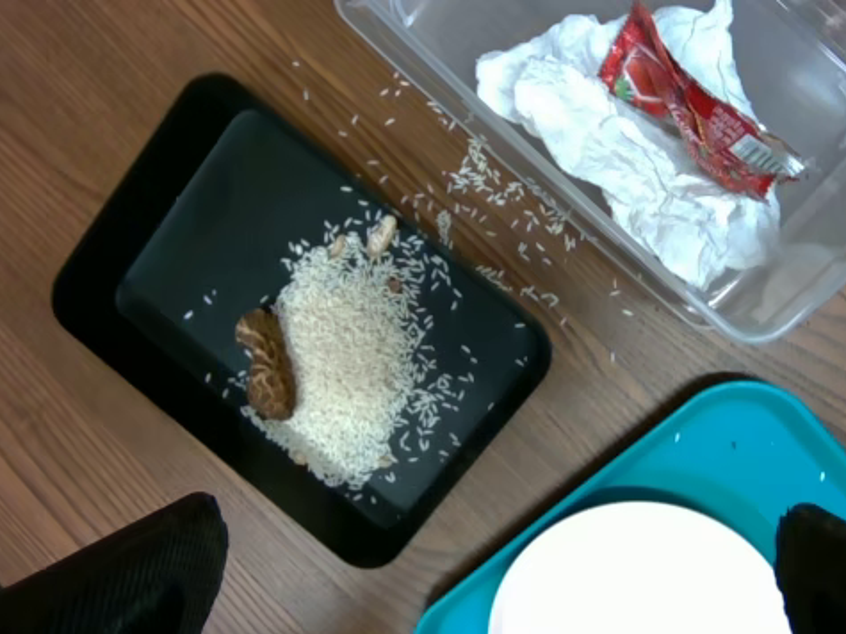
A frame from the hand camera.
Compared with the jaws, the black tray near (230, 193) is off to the left.
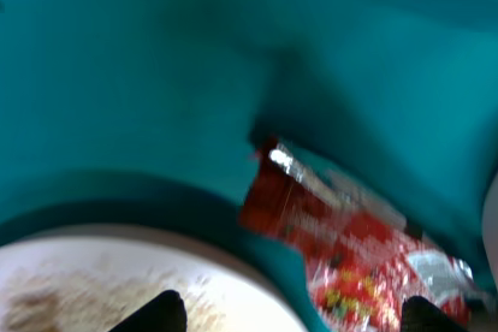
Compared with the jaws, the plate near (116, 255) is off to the left.
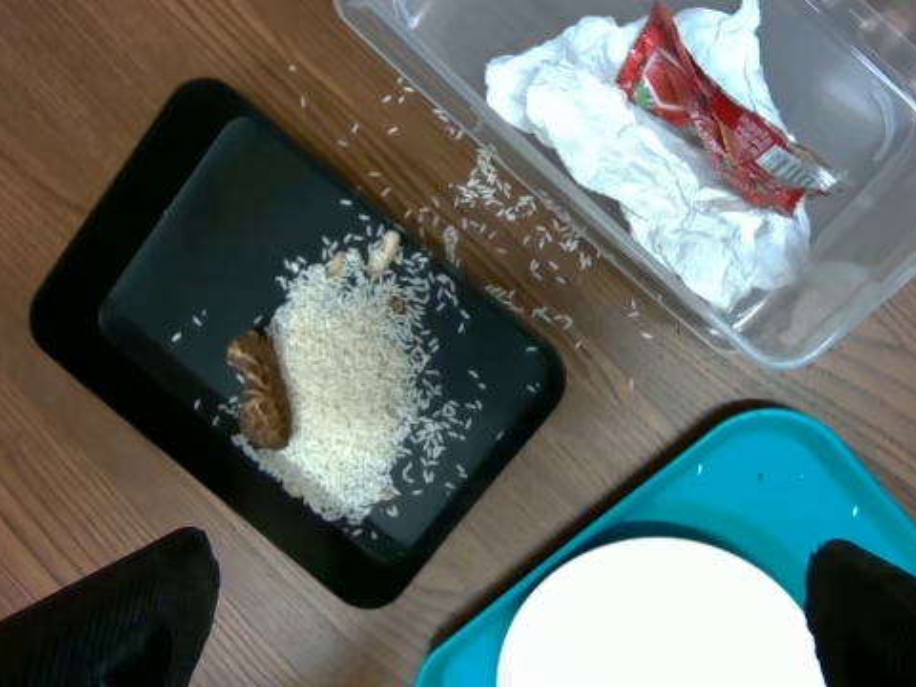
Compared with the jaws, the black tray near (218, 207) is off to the left.
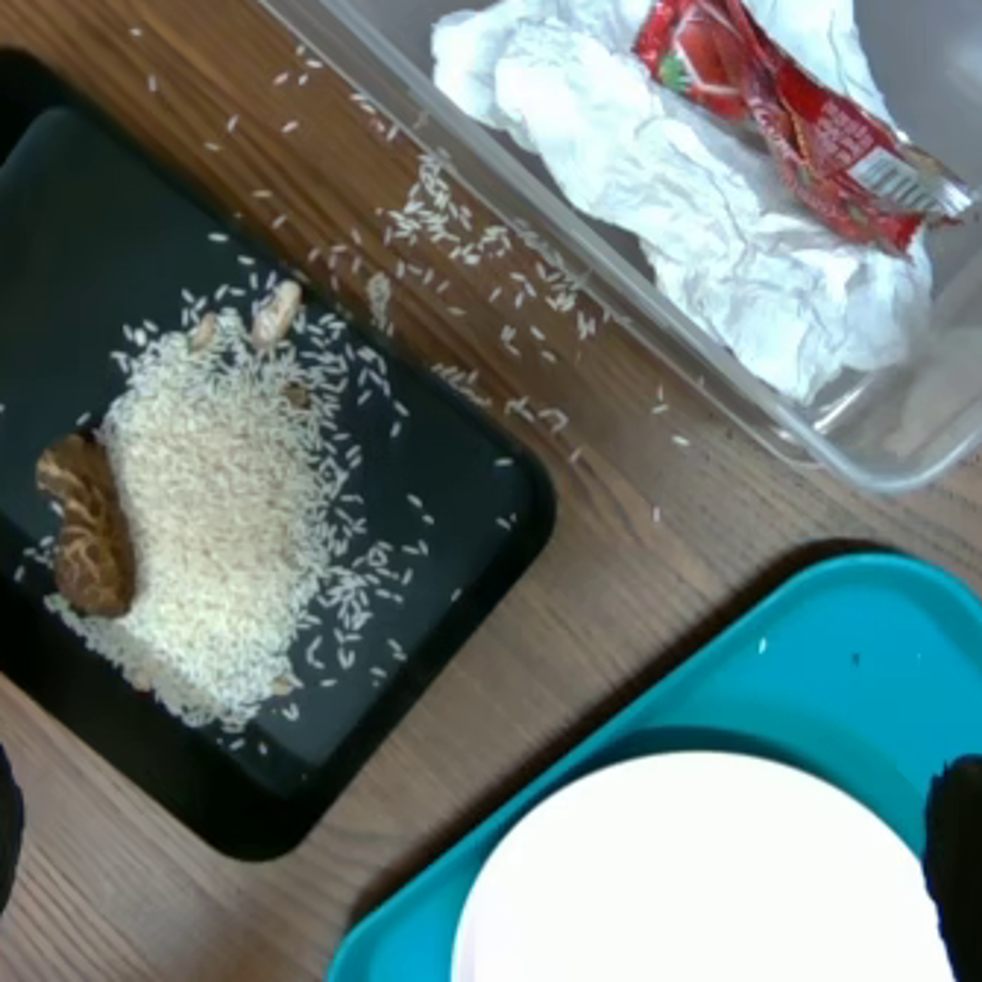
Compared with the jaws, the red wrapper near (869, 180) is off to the right.
